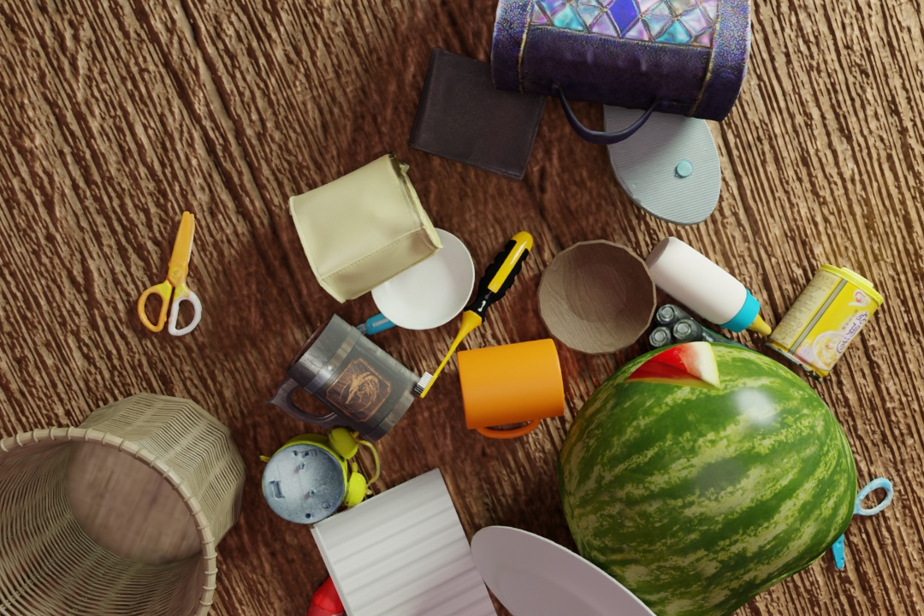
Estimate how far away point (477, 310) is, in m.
0.751
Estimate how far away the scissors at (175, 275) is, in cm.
77.9
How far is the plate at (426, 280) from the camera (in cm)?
77.6
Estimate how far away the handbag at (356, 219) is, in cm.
74.4
